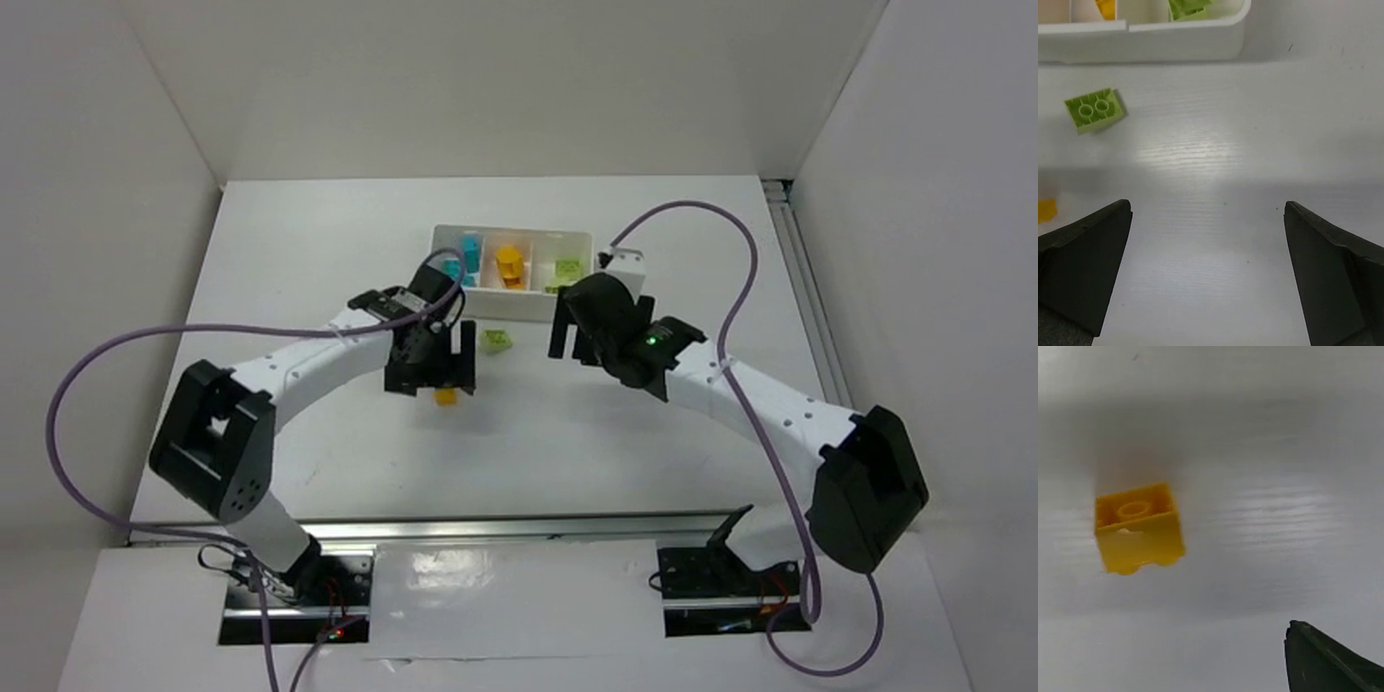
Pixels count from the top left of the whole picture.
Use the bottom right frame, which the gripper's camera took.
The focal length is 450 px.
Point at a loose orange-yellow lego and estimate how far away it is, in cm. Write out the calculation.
Location: (1139, 527)
Opposite edges: (1097, 539), (1178, 520)
Apparent size = √((1178 − 1097)² + (539 − 520)²) = 83 px
Actual size ≈ 3.1 cm
Distance = focal length × actual size / apparent size = 450 × 3.1 / 83 = 16.8 cm
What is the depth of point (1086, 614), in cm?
21.7
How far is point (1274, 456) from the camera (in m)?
0.19
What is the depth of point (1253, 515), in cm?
20.2
